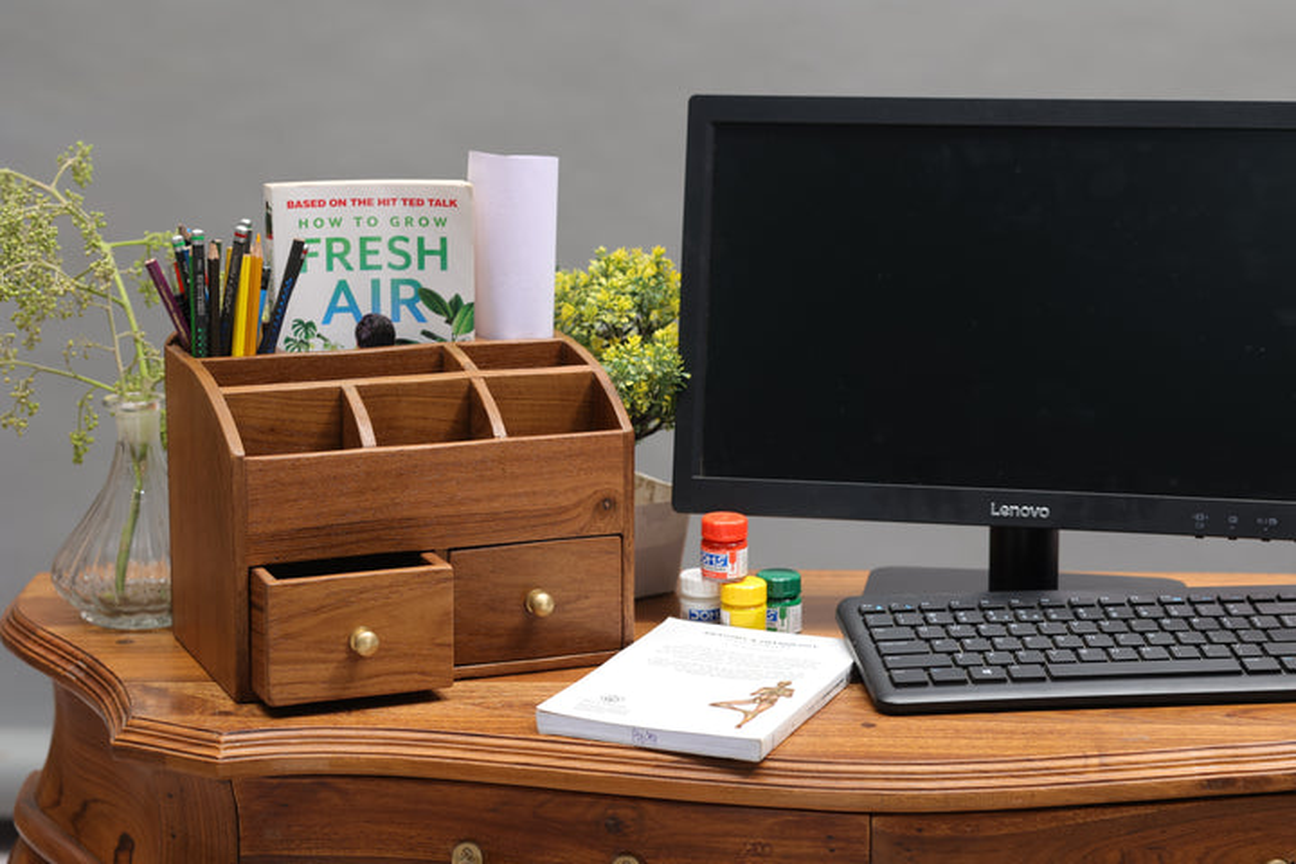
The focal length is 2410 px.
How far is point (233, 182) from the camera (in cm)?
218.0
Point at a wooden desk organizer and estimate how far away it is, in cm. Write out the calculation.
Location: (396, 515)
Opposite edges: (173, 530), (630, 501)
Apparent size = sqrt((630 - 173)^2 + (530 - 501)^2) = 458 px
Physical size: about 28.1 cm
Depth = focal length * physical size / apparent size = 2410 * 28.1 / 458 = 147.9 cm
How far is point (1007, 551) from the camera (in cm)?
159.2
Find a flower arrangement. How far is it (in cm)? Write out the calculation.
Location: (629, 328)
Opposite edges: (600, 247), (665, 427)
Apparent size = sqrt((665 - 600)^2 + (427 - 247)^2) = 191 px
Physical size: about 13.1 cm
Depth = focal length * physical size / apparent size = 2410 * 13.1 / 191 = 165.3 cm
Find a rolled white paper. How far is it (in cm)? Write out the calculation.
Location: (513, 243)
Opposite edges: (513, 157), (515, 337)
Apparent size = sqrt((515 - 513)^2 + (337 - 157)^2) = 180 px
Physical size: about 12.0 cm
Depth = focal length * physical size / apparent size = 2410 * 12.0 / 180 = 160.7 cm
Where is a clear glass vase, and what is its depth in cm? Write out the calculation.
Location: (125, 530)
Opposite edges: (110, 627), (143, 398)
Apparent size = sqrt((143 - 110)^2 + (627 - 398)^2) = 231 px
Physical size: about 15.1 cm
Depth = focal length * physical size / apparent size = 2410 * 15.1 / 231 = 157.5 cm
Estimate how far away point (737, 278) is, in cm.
156.6
